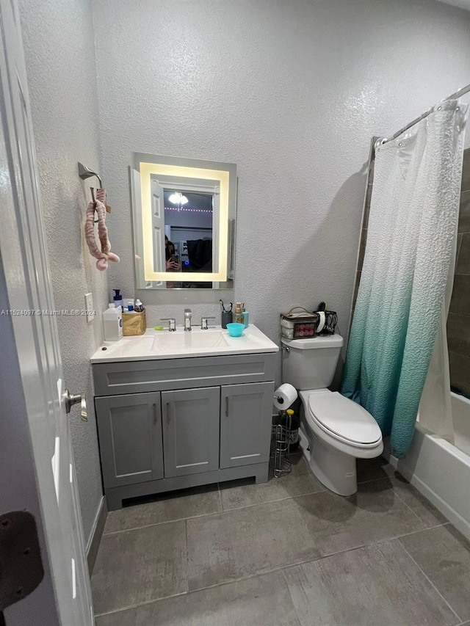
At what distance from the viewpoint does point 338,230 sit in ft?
6.03

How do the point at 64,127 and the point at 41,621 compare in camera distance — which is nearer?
the point at 41,621

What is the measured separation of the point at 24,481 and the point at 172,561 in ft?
4.06

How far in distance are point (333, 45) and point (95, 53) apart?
1.40 meters

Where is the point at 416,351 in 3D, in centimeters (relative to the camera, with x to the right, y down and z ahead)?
(96, 21, 137)

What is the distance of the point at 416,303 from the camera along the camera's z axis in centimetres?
135

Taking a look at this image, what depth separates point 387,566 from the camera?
1.14 m

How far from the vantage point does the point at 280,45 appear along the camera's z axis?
1.54m

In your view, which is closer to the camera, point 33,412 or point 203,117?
point 33,412

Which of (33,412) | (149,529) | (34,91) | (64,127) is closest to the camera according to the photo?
(33,412)

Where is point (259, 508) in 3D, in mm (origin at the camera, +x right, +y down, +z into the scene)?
(133, 1058, 1392)

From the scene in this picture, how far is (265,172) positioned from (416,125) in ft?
2.81

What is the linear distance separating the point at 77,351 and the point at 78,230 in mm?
512

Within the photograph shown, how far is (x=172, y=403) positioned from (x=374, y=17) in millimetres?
2622

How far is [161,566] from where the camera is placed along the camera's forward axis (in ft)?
3.68

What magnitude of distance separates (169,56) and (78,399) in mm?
1794

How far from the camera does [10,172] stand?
31cm

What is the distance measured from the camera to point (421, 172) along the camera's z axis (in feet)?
4.47

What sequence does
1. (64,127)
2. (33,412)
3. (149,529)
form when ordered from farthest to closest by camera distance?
(149,529) → (64,127) → (33,412)

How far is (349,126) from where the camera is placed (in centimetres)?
171

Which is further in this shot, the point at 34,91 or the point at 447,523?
the point at 447,523

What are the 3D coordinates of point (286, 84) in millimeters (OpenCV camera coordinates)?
(317, -1403, 1579)

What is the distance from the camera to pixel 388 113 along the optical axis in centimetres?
174
